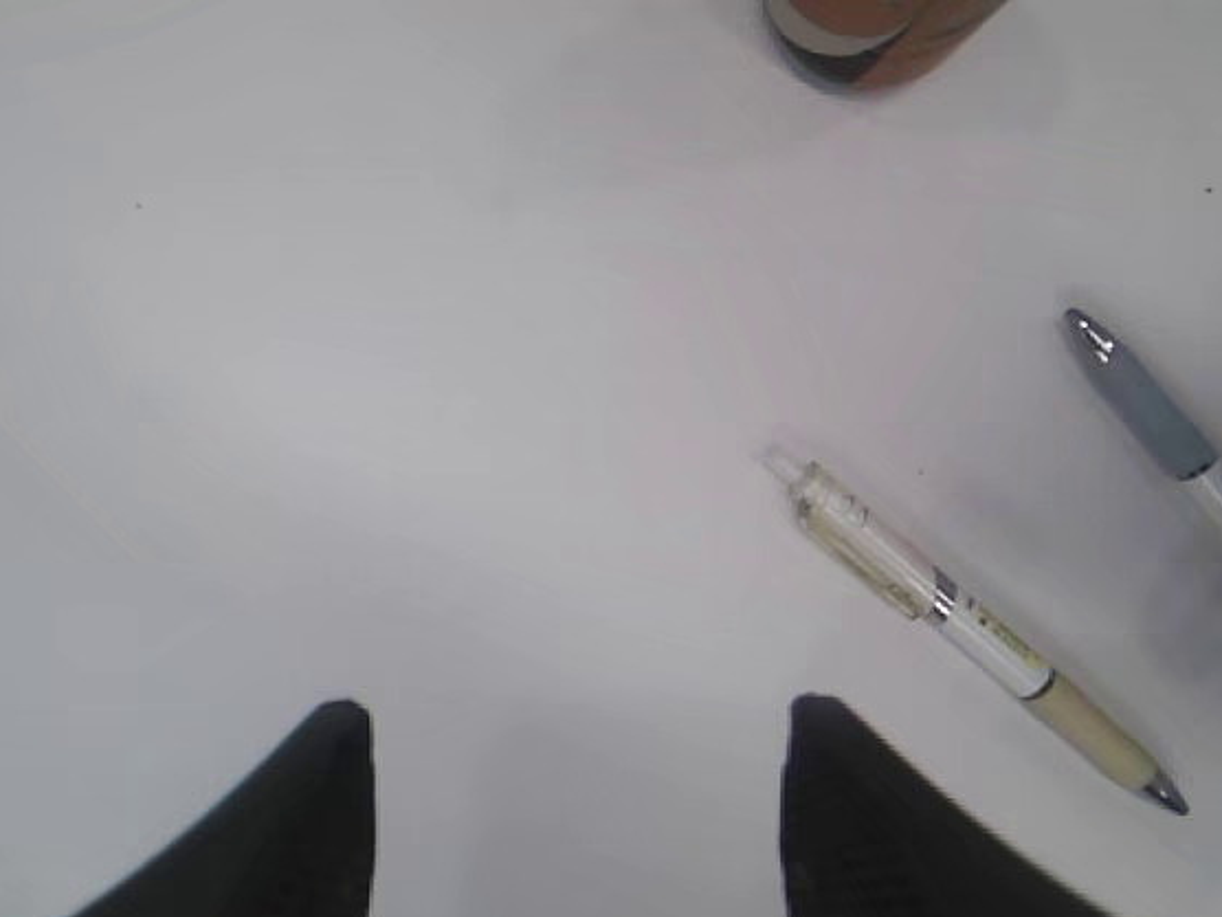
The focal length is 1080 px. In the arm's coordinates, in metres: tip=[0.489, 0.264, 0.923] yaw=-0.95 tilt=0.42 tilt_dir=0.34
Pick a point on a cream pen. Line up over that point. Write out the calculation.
Cream pen: at (968, 627)
Where the gripper would land: (495, 638)
Error right in the image ≈ 0.123 m
Error up in the image ≈ 0.005 m
Image right, in the arm's axes = (cos(yaw), sin(yaw)) = (cos(-0.95), sin(-0.95)) = (0.582, -0.813)
Image up, in the arm's axes = (-sin(yaw), cos(yaw)) = (0.813, 0.582)
Move = error right * image right + error up * image up = 0.123 * (0.582, -0.813) + 0.005 * (0.813, 0.582) = (0.076, -0.097) m
Goal = tip + move = (0.489, 0.264) + (0.076, -0.097) = (0.565, 0.167) m
Length of the move = sqrt(0.076^2 + (-0.097)^2) = 0.123 m
Lined up to begin with (within 0.02 m)? 0.123 >= 0.02, so no
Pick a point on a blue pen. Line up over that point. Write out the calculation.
Blue pen: at (1163, 427)
Where the gripper would land: (495, 638)
Error right in the image ≈ 0.178 m
Error up in the image ≈ 0.058 m
Image right, in the arm's axes = (cos(yaw), sin(yaw)) = (cos(-0.95), sin(-0.95)) = (0.582, -0.813)
Image up, in the arm's axes = (-sin(yaw), cos(yaw)) = (0.813, 0.582)
Move = error right * image right + error up * image up = 0.178 * (0.582, -0.813) + 0.058 * (0.813, 0.582) = (0.151, -0.111) m
Goal = tip + move = (0.489, 0.264) + (0.151, -0.111) = (0.640, 0.153) m
Length of the move = sqrt(0.151^2 + (-0.111)^2) = 0.187 m
Lined up to begin with (within 0.02 m)? 0.187 >= 0.02, so no
